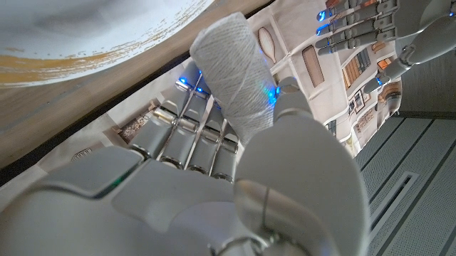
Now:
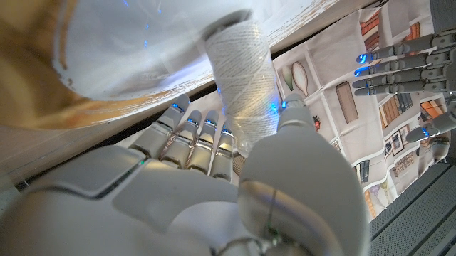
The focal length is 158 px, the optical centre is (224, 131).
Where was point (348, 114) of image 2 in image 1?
[314, 78]
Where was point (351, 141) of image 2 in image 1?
[319, 103]
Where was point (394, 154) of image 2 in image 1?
[357, 112]
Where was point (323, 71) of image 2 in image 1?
[289, 36]
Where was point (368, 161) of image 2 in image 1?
[334, 120]
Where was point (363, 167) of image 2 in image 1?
[331, 127]
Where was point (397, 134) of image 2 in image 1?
[358, 93]
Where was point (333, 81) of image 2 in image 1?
[299, 46]
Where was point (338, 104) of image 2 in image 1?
[305, 69]
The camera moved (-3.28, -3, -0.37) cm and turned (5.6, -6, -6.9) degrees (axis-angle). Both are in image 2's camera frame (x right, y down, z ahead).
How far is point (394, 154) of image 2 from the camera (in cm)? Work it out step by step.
Match in image 1: (357, 112)
Lens distortion: small
With the camera's turn undone = (357, 112) rotated by (-5.6, 6, 6.9) degrees = (388, 145)
Parallax in y = 145 - 154 = -9 px, too small to triangulate
Depth by eye ~ 76.6 cm
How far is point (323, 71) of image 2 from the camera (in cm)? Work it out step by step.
Match in image 1: (289, 36)
Lens distortion: small, but non-square pixels can throw off triangulation
Depth by eye ~ 62.0 cm
